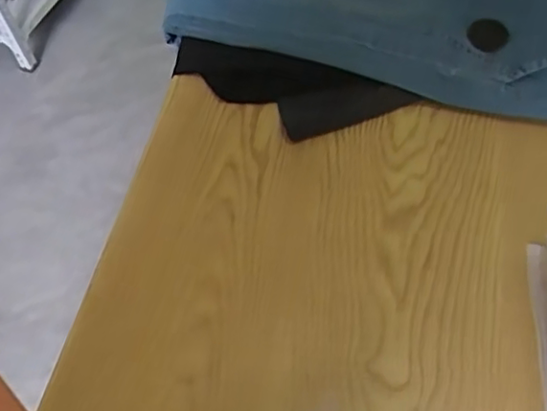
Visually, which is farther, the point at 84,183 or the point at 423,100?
the point at 84,183

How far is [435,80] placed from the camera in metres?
0.656

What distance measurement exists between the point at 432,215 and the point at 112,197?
41.57 inches

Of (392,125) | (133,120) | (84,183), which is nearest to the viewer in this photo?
(392,125)

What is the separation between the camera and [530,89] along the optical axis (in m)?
0.645

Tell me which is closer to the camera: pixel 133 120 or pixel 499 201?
pixel 499 201

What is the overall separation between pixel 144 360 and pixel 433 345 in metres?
0.236

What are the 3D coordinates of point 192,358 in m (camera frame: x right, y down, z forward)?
(-0.065, 0.123, 0.515)

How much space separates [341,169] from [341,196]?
0.034 m

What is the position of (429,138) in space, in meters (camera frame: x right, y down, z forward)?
(0.162, -0.070, 0.624)

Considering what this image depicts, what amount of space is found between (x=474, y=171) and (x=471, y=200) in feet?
0.115

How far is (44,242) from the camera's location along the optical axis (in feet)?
4.706

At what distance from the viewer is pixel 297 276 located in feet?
1.816

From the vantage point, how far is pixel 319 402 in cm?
48.5

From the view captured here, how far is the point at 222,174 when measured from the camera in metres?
0.620

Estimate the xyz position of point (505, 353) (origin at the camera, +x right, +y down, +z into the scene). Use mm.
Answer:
(189, 120, 499)

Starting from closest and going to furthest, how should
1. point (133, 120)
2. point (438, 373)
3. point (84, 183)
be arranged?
1. point (438, 373)
2. point (84, 183)
3. point (133, 120)

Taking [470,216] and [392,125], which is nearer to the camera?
[470,216]

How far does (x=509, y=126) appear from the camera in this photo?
63.5cm

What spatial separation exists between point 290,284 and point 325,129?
195 millimetres

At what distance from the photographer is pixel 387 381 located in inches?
19.20

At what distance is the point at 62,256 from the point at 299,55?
3.071 ft

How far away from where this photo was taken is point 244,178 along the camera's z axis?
24.17 inches
